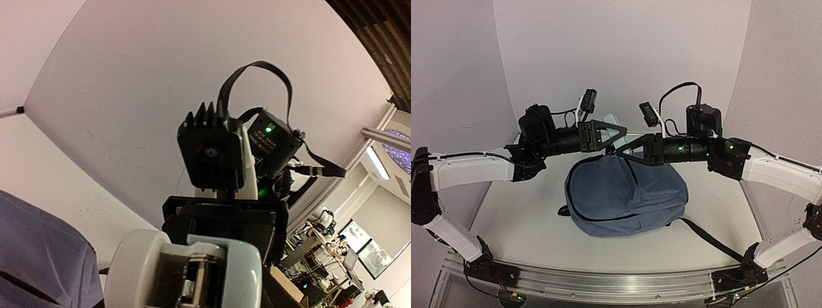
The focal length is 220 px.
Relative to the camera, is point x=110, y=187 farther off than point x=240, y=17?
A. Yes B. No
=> A
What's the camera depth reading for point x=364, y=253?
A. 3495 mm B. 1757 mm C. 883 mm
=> A
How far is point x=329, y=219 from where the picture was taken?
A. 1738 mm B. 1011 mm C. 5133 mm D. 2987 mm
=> A
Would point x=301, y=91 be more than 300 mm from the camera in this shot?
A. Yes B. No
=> A
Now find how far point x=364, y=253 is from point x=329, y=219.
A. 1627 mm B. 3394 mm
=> B
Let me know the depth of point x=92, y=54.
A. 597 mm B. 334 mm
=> A
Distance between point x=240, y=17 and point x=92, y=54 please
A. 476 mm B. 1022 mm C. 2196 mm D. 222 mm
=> A
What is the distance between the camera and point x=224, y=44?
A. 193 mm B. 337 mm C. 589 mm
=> C
